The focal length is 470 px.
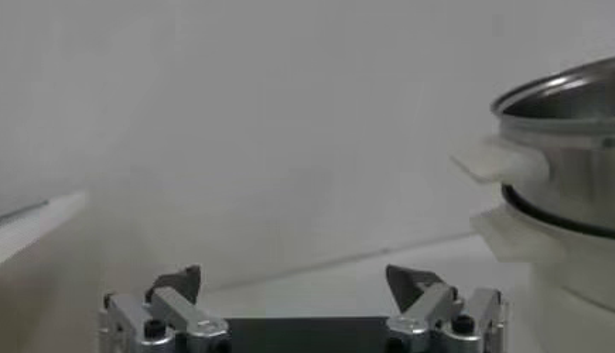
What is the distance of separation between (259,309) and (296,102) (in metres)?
0.287

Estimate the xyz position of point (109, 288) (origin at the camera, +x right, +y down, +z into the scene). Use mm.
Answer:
(-318, 180, 723)

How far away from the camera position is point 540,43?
2.053ft

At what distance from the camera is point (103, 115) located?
65.9cm

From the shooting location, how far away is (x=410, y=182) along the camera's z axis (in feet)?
2.209

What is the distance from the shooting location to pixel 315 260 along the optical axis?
704 millimetres

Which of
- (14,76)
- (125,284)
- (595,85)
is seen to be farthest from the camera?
(125,284)

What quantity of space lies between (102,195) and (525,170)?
58.8 centimetres

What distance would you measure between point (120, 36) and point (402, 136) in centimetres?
42.1

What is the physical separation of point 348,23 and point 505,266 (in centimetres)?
36.5

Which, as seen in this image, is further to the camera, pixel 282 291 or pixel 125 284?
pixel 125 284

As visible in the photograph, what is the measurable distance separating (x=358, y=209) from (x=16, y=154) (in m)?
0.525

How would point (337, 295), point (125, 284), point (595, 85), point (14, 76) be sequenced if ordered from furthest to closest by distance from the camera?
1. point (125, 284)
2. point (14, 76)
3. point (337, 295)
4. point (595, 85)

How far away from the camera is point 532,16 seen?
61.8 cm

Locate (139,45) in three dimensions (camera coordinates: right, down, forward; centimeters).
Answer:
(-23.9, -18.5, 63.5)

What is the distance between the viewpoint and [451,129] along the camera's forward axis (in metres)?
0.655

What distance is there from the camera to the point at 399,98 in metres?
0.646

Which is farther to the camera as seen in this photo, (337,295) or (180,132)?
(180,132)

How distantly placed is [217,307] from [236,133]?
248 millimetres

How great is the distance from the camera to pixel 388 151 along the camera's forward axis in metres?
0.664

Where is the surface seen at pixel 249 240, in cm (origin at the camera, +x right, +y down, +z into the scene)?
(-8.9, 9.7, 69.9)

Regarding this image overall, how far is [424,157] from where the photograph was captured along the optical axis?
665mm

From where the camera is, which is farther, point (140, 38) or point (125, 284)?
point (125, 284)
